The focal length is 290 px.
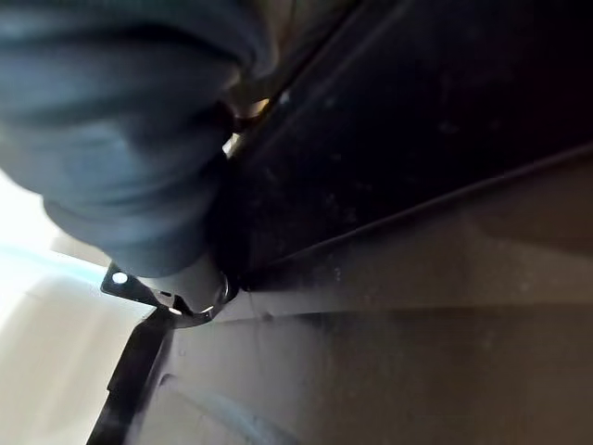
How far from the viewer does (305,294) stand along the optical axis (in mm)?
86

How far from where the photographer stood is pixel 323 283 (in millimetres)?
81

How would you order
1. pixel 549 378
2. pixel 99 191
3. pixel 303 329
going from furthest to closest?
pixel 303 329, pixel 99 191, pixel 549 378

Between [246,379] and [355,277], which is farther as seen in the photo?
[246,379]

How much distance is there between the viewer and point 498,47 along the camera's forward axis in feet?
0.141

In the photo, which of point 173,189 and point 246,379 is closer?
point 173,189

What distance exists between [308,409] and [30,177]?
0.081 metres

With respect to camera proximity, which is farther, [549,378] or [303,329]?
[303,329]

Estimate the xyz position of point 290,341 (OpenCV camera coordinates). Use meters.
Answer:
(0.002, 0.031, 0.087)

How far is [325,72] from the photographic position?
5.6cm

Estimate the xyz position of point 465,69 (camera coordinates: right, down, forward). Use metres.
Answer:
(0.029, -0.026, 0.047)

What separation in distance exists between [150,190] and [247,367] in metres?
0.072

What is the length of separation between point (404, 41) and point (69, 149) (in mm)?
61

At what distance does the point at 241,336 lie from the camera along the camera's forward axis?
0.366 feet

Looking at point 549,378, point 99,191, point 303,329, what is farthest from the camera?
point 303,329

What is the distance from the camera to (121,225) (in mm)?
68

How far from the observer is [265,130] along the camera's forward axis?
69 mm

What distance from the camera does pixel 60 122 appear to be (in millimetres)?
49

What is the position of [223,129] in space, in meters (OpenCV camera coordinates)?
(-0.013, -0.024, 0.066)

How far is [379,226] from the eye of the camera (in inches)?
2.72
